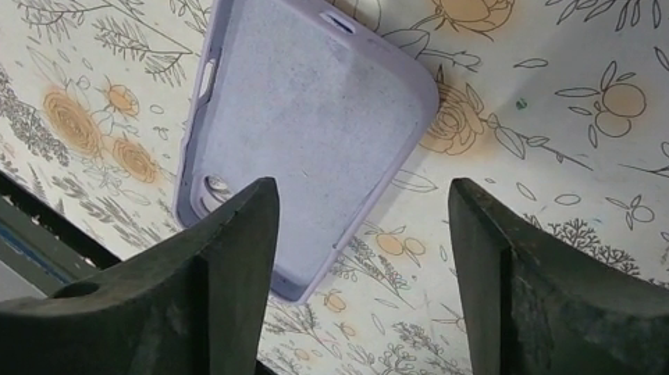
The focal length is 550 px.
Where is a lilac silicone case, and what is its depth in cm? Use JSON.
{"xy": [306, 102], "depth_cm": 18.4}
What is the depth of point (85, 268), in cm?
38.7
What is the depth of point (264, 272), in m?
0.135
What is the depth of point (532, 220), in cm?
17.0
